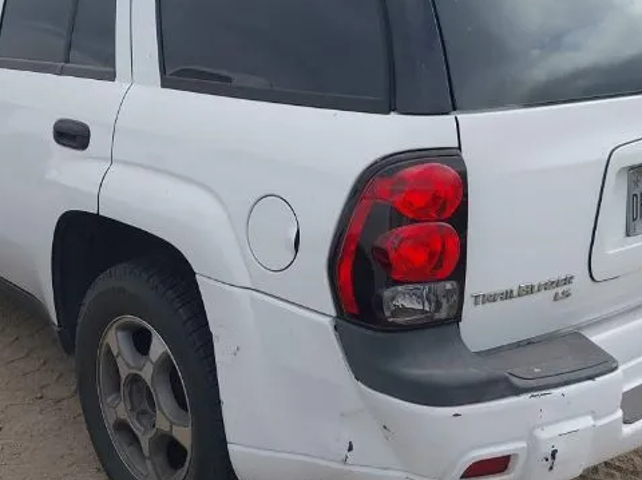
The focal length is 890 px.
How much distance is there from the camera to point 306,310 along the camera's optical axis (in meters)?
2.04

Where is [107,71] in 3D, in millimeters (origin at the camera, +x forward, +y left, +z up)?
(2656, 648, 512)

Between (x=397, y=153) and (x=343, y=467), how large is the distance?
75 cm

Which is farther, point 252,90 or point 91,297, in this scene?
point 91,297

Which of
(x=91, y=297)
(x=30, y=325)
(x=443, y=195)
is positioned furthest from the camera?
(x=30, y=325)

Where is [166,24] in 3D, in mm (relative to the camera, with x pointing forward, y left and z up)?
(2498, 442, 616)

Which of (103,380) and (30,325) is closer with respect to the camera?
(103,380)

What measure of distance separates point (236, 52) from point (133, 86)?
1.34ft

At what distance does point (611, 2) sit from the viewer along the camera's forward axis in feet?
7.78

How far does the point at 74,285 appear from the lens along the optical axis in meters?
2.96

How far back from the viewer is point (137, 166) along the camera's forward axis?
246 cm

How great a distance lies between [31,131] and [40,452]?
1.12 metres

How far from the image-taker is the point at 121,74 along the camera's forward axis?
8.53ft

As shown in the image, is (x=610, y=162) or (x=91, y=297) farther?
(x=91, y=297)

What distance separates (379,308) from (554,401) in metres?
0.44

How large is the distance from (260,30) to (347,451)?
1061 mm

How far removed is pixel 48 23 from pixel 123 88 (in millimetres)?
608

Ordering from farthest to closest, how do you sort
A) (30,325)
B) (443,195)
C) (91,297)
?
(30,325) > (91,297) > (443,195)

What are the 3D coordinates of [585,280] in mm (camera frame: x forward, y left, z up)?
(2227, -648, -97)

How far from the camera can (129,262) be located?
2583 mm

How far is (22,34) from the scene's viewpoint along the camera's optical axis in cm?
310

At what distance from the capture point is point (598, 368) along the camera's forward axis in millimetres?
2085

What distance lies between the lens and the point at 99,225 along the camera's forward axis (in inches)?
107
